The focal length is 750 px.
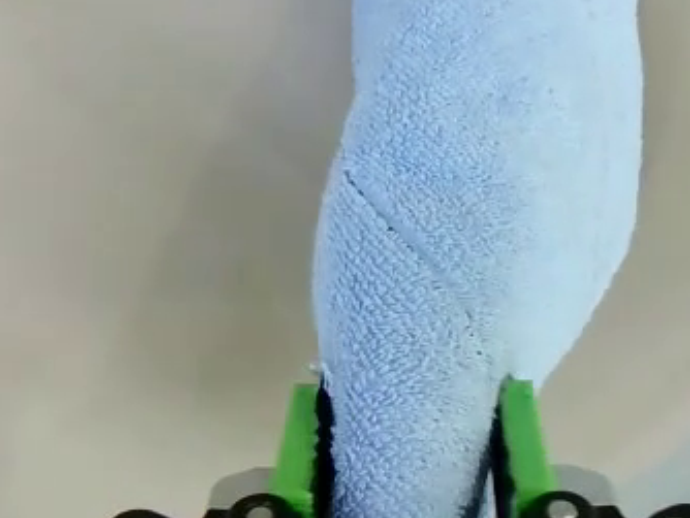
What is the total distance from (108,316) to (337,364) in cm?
20.7

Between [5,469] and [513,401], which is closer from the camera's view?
[513,401]

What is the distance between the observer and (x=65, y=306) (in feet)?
1.022

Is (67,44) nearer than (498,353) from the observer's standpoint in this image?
No

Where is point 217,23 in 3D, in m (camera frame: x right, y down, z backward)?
(-0.047, -0.084, -0.259)

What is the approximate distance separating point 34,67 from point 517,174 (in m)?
0.212

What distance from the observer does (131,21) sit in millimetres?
262

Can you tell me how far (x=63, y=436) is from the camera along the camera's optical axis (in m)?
0.340

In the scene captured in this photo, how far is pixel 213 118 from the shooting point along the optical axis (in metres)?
0.274

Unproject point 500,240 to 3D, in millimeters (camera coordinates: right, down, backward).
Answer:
(29, -3, -137)

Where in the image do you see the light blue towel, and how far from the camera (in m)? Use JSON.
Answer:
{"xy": [480, 108], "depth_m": 0.141}

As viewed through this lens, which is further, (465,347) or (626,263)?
(626,263)

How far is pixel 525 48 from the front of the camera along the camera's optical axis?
14.6cm

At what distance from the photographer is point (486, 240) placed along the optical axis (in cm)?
13.6

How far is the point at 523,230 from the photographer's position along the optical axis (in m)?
0.139

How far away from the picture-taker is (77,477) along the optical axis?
1.150 ft

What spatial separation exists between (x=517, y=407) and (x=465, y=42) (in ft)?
0.237

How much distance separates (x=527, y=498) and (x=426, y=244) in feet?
0.162
